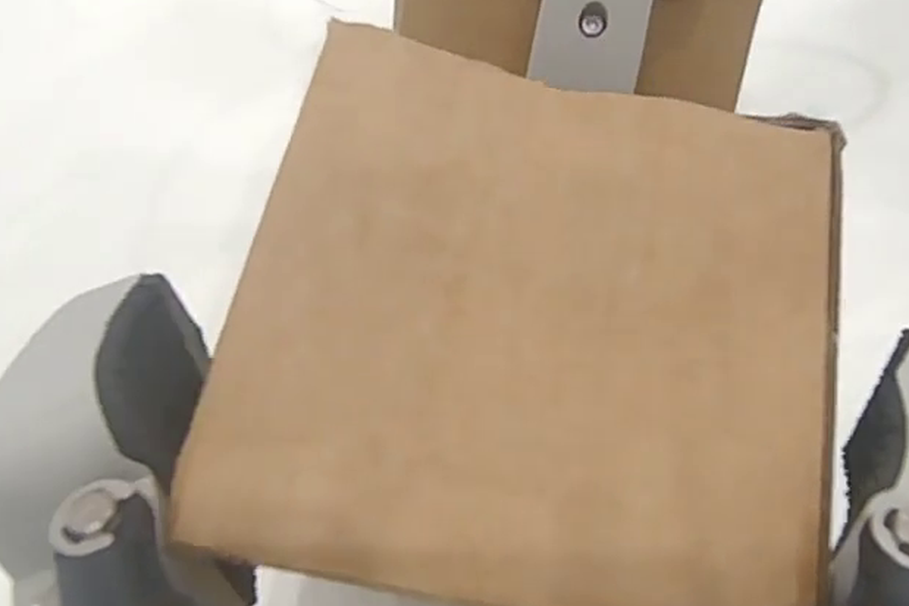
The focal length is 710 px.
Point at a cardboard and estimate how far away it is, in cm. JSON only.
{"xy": [527, 360], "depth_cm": 10.0}
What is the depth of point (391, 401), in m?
0.10
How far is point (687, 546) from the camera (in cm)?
9.0
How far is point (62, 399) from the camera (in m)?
0.08
